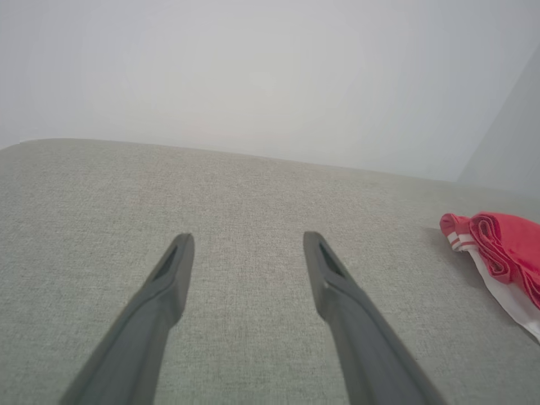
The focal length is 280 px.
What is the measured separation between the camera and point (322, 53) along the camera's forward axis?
582 millimetres

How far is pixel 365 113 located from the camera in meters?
0.66

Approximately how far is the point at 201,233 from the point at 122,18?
0.49 metres

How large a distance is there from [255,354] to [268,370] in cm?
1.4

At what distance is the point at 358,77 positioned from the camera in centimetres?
61.7

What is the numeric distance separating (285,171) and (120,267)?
0.916 ft

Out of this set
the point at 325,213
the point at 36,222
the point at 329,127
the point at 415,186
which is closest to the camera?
the point at 36,222

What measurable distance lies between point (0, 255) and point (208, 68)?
1.619ft

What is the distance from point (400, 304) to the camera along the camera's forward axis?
0.795 feet

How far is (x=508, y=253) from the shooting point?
0.27 meters

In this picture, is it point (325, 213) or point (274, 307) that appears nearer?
point (274, 307)

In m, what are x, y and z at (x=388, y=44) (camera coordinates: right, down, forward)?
(0.246, -0.327, 0.589)

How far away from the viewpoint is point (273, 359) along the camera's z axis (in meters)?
0.18

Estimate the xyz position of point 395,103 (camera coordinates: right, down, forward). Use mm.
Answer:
(289, -229, 657)

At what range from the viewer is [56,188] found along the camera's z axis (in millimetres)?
294

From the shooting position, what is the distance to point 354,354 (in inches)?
2.53

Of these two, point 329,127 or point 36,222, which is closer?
point 36,222
